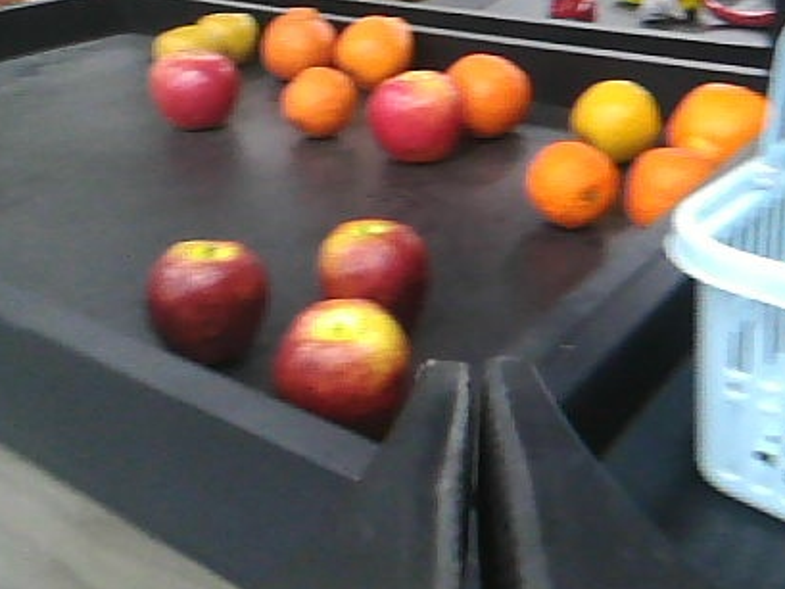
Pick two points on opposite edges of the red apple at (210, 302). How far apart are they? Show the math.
Physical span: about 7.4 cm
Opposite edges: (148, 302), (267, 302)
Span in pixels = 267 - 148 = 119 px
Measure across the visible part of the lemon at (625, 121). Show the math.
Physical span: about 8.8 cm
Opposite edges: (581, 92), (655, 141)
Span in pixels = sqrt((655 - 581)^2 + (141 - 92)^2) = 89 px
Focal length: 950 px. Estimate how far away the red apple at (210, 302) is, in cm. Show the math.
Distance from the camera = focal length * physical span / span in pixels = 950 * 7.4 / 119 = 59.1 cm
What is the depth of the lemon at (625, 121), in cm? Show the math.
Distance from the camera = focal length * physical span / span in pixels = 950 * 8.8 / 89 = 93.9 cm
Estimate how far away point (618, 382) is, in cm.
53.1
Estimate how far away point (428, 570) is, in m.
0.073
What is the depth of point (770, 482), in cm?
47.6
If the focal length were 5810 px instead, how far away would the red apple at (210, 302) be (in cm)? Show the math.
Distance from the camera = focal length * physical span / span in pixels = 5810 * 7.4 / 119 = 361.3 cm
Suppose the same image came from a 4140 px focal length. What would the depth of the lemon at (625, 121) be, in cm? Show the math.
Distance from the camera = focal length * physical span / span in pixels = 4140 * 8.8 / 89 = 409.3 cm
